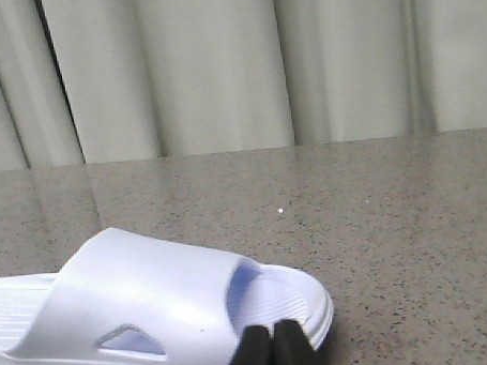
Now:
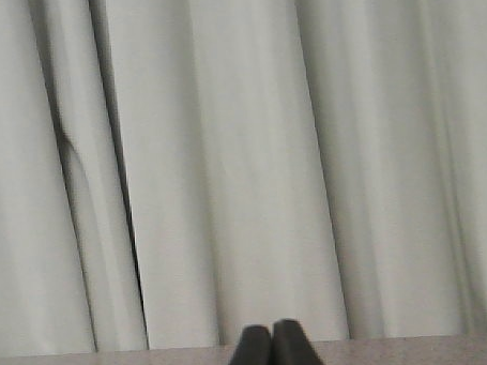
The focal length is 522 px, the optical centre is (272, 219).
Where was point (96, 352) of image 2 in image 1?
[28, 169]
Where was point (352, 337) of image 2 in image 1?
[298, 142]
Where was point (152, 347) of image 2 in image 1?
[88, 161]
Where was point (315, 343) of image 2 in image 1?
[260, 150]
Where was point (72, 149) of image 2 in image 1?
out of view
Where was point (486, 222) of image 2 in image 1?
[443, 10]
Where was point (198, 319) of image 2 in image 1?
[135, 130]
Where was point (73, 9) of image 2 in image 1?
out of view
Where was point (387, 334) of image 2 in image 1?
[333, 137]
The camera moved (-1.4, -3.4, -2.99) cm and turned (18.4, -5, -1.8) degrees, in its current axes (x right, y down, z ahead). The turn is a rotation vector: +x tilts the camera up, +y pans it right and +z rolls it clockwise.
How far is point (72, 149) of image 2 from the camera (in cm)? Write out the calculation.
Same point in image 1: out of view, so can't triangulate
Depth ~ 71.6 cm
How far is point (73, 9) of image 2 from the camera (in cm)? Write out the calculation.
Same point in image 1: out of view, so can't triangulate
Depth ~ 68.2 cm
